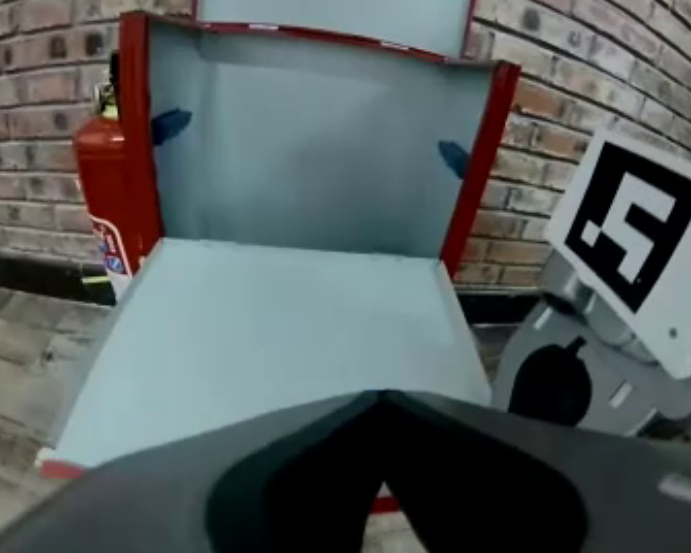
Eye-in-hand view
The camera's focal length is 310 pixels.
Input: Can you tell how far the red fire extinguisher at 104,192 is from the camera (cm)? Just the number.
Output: 30.8
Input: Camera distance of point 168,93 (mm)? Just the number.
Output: 274
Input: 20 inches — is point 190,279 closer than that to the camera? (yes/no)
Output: yes
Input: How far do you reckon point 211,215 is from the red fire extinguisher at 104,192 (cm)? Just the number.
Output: 18.0
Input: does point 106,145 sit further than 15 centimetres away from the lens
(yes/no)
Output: yes
